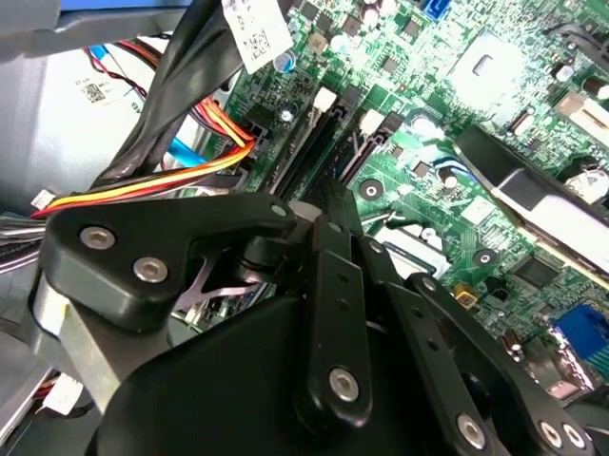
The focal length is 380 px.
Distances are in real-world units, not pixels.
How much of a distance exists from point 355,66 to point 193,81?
8.1 centimetres

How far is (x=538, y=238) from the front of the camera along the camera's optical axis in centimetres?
11.2

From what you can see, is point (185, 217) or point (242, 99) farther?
point (242, 99)

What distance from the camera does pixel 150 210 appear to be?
89mm

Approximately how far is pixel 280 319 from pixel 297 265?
0.04 meters

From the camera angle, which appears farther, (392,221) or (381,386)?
(392,221)

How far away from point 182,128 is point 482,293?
0.19 meters

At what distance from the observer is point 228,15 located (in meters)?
0.09

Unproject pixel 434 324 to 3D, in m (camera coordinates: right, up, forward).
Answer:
(0.033, -0.025, 0.094)

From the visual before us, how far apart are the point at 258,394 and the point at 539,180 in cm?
9.7

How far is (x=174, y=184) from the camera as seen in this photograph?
13.9cm

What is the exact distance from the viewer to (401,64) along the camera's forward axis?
15.5 centimetres

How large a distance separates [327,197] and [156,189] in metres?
0.07

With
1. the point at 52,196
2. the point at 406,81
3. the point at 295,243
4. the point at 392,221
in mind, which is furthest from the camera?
the point at 52,196

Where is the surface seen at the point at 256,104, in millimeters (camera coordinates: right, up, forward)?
(-21, 54, 167)

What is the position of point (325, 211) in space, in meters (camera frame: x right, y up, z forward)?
(0.008, 0.005, 0.141)

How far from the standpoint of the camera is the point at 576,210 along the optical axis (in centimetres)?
10.9

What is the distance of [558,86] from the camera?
15.5cm

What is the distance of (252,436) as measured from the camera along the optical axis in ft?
0.19

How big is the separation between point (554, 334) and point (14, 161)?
332 millimetres

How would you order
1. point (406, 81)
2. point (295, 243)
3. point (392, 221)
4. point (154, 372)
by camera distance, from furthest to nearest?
point (392, 221) → point (406, 81) → point (295, 243) → point (154, 372)

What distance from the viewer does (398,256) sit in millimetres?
200
